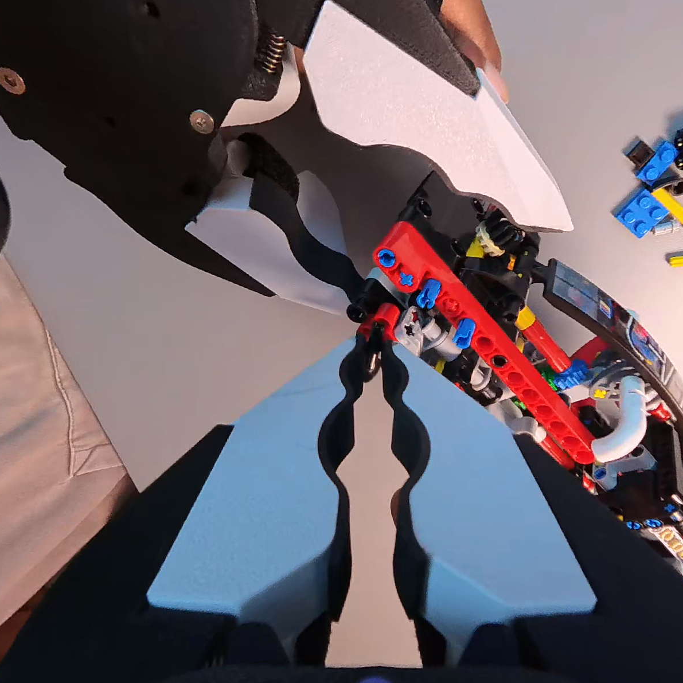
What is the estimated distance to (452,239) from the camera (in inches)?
5.79

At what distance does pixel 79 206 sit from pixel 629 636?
1.022ft

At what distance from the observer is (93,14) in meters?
0.11

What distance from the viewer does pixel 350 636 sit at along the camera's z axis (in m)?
0.43

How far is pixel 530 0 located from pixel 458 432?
0.19 meters

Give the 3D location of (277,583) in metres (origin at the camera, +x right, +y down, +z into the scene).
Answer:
(-0.009, 0.035, 0.064)

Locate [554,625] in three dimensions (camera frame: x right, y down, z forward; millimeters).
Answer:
(29, 38, 55)

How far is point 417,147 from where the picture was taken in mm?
128

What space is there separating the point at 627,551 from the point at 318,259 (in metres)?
0.13

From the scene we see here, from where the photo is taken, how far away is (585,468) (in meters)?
0.17

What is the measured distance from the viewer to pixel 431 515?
2.87 inches

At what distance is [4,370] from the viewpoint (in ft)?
1.02

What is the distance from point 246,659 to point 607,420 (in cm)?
16.1

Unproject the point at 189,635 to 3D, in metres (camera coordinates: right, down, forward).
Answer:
(-0.019, 0.039, 0.058)

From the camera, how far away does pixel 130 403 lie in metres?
0.35

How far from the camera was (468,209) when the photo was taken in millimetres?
164
